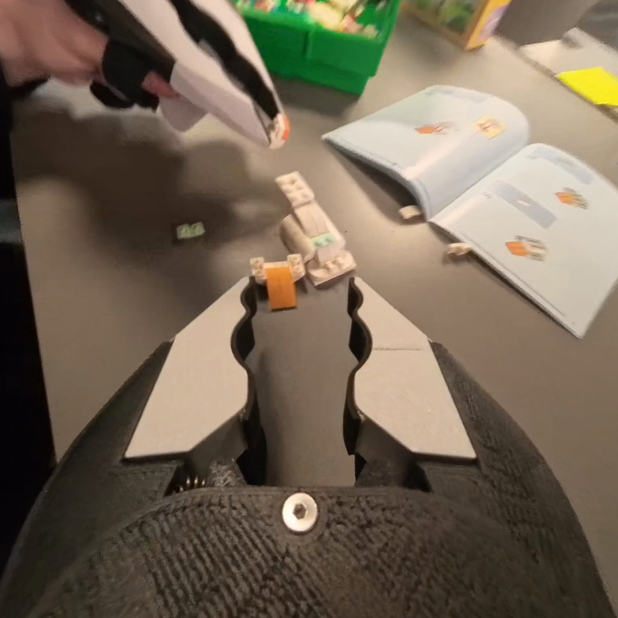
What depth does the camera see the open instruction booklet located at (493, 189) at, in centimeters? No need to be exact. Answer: 25 centimeters
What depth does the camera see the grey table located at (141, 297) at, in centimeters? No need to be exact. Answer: 17 centimeters
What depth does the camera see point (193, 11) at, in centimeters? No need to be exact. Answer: 17 centimeters
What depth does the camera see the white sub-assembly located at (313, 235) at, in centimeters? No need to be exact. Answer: 19 centimeters
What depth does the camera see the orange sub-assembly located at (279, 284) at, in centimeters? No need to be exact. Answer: 18 centimeters
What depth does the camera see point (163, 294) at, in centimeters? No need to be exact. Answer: 18 centimeters
